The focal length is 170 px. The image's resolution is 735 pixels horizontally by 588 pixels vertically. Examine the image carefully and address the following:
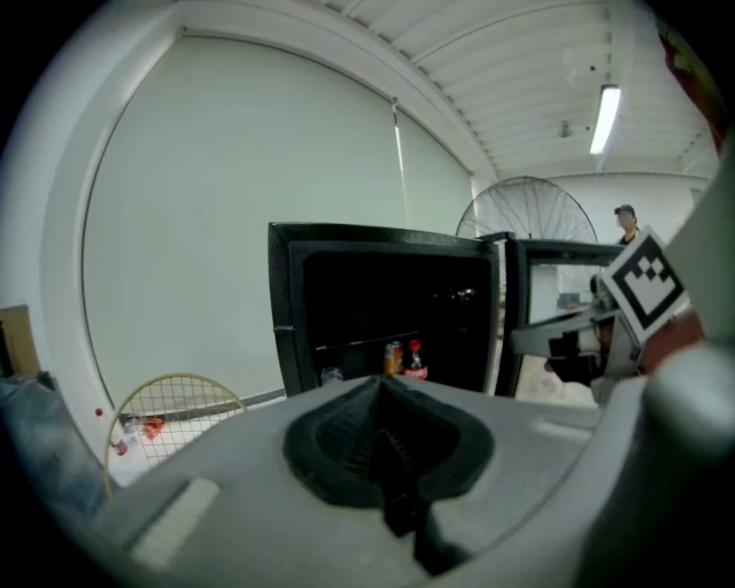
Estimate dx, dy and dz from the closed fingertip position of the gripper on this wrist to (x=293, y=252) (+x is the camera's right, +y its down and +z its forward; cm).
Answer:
(-9.5, -9.4, 6.3)

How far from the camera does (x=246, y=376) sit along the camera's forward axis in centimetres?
62.8

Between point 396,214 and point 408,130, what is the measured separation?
0.94m

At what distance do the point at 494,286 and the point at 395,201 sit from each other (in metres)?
1.05

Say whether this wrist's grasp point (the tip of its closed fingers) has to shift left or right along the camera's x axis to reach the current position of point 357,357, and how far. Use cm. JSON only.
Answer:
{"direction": "left", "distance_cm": 6.2}

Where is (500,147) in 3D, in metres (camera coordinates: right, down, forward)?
(1.942, -2.228, 1.891)

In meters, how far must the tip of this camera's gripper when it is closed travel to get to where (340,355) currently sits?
0.43

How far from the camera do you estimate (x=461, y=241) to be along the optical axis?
0.27m

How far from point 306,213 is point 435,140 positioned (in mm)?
1870

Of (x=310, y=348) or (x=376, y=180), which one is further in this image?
(x=376, y=180)

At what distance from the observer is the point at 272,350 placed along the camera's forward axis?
706 millimetres

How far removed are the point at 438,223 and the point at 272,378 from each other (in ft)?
5.58

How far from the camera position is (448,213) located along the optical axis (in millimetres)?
1659

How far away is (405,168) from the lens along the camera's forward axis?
1209 millimetres

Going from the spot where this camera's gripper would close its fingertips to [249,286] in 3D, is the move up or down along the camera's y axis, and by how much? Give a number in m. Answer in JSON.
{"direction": "up", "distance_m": 0.070}

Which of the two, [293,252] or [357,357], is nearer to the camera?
[293,252]

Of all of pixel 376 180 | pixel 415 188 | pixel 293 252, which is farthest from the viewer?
pixel 415 188

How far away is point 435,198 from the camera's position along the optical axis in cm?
149.5

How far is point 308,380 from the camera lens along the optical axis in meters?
0.18

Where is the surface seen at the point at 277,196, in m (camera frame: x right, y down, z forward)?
(-0.439, -0.421, 0.668)

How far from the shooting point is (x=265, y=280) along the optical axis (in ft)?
2.22

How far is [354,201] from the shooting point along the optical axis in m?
0.93

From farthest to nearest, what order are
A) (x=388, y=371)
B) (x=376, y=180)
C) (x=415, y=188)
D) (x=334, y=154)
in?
(x=415, y=188)
(x=376, y=180)
(x=334, y=154)
(x=388, y=371)

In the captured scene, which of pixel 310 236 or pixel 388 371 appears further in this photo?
pixel 388 371

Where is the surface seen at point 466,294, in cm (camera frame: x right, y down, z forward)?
(19.5, 0.9, 34.5)

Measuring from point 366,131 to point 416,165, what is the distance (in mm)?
542

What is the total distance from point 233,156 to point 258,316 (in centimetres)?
71.3
